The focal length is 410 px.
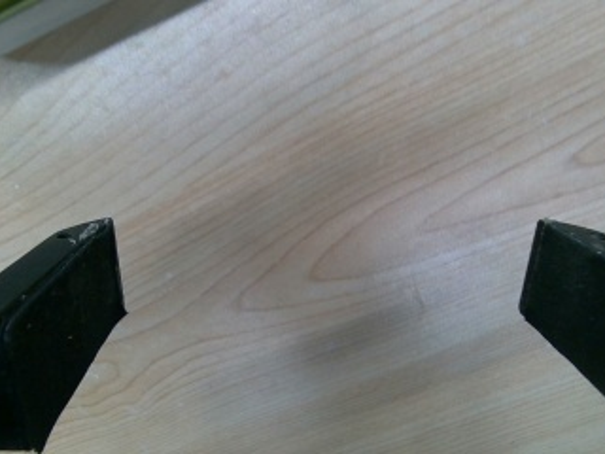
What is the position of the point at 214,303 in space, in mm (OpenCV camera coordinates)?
(-31, 27, 144)

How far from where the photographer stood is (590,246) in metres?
0.077

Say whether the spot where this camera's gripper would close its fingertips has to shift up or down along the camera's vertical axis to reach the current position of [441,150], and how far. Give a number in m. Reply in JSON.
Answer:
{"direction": "up", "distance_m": 0.031}

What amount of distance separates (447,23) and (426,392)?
0.127 metres

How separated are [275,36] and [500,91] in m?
0.070

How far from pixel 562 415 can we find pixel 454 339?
54 millimetres

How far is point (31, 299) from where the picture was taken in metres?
0.060

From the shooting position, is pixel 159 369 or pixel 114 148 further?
pixel 159 369

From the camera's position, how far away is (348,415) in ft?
0.522

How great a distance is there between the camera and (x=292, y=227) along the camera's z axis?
0.137 m

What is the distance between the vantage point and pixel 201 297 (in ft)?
0.470

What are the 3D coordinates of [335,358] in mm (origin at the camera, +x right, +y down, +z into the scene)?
(12, 48, 151)

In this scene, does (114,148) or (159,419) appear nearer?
(114,148)

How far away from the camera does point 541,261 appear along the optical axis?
0.290ft

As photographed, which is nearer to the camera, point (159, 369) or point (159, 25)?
point (159, 25)

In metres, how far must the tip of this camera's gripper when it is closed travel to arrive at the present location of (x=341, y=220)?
0.027

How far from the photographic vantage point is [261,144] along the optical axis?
12.9 cm

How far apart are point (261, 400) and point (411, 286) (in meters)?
0.071

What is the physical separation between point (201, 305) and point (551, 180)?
12.3cm

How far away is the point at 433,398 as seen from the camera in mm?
157

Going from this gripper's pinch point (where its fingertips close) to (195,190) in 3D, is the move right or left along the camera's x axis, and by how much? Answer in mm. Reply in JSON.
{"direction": "left", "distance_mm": 38}

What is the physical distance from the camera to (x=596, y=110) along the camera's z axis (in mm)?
130

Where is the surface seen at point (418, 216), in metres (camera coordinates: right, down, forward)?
(0.038, -0.003, 0.137)

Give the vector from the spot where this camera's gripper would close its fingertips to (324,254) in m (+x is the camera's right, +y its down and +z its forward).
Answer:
(0.004, 0.003, 0.027)

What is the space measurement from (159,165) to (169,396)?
0.293 ft
